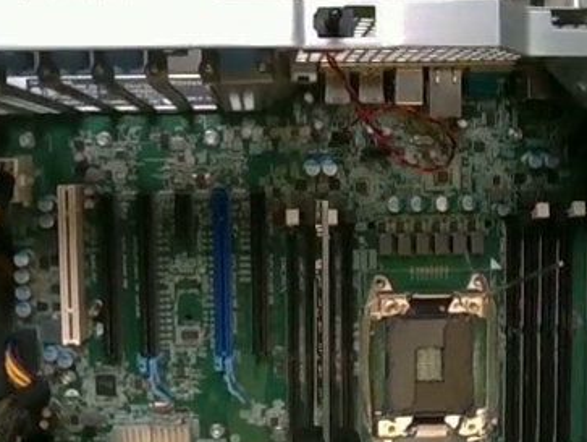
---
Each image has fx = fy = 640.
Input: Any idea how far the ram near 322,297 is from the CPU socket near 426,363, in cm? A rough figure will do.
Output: 7
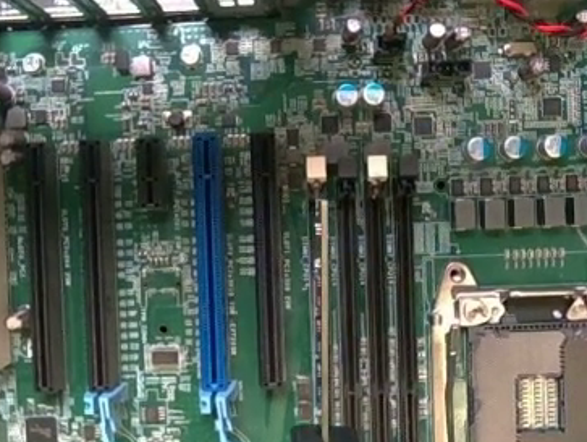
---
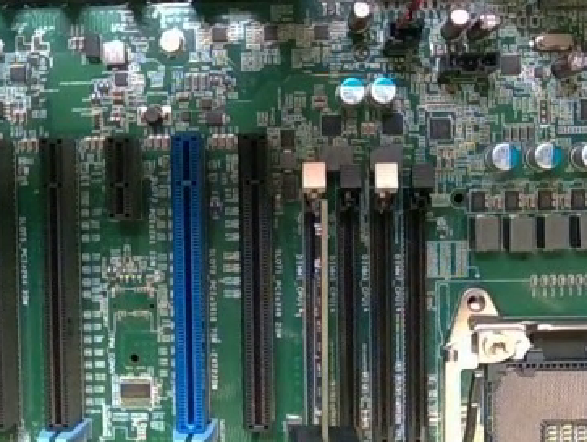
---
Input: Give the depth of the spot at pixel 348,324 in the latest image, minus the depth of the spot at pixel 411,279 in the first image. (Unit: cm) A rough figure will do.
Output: -16
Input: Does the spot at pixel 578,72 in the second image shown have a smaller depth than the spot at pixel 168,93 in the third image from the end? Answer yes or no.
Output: Yes
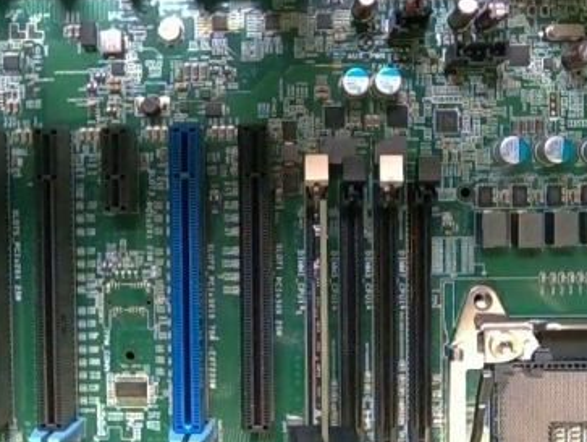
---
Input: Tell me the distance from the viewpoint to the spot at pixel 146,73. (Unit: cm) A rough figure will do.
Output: 19
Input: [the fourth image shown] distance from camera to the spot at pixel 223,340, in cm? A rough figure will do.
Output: 20
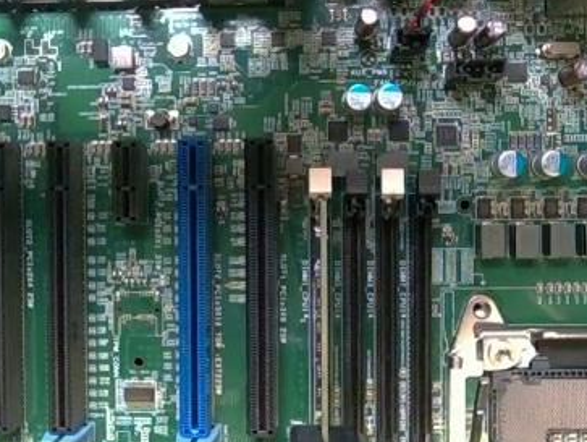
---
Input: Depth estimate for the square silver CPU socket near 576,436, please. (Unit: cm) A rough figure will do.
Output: 20
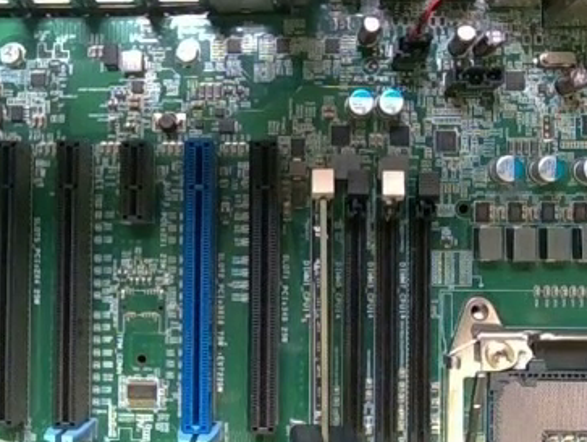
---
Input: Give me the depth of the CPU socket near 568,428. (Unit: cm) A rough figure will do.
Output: 20
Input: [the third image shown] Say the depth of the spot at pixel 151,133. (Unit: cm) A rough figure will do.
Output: 20
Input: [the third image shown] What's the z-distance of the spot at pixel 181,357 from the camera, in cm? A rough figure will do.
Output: 19
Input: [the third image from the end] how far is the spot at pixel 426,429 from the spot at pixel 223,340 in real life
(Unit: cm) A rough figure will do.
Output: 7
